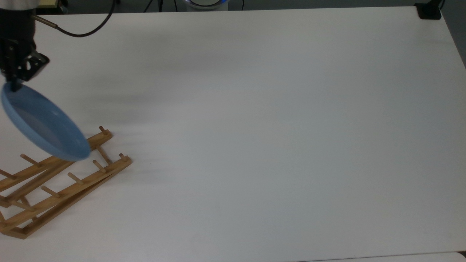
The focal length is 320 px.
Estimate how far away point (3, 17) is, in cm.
50.6
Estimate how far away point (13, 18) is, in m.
0.513
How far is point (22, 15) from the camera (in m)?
0.519
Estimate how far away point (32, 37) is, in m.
0.560
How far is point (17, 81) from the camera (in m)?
0.609
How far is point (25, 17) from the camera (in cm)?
52.5
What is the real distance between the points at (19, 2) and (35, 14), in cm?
5.3
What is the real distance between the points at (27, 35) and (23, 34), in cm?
0.9
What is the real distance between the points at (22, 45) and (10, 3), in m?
0.083
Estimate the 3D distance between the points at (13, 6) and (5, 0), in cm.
1.2
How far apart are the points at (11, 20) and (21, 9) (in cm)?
2.4
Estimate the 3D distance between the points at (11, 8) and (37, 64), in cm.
10.3
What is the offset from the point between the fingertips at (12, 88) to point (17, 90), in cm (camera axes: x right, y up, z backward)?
1.4, -0.5, 0.9
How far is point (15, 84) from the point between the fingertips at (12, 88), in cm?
2.3
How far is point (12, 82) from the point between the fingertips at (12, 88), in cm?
2.8
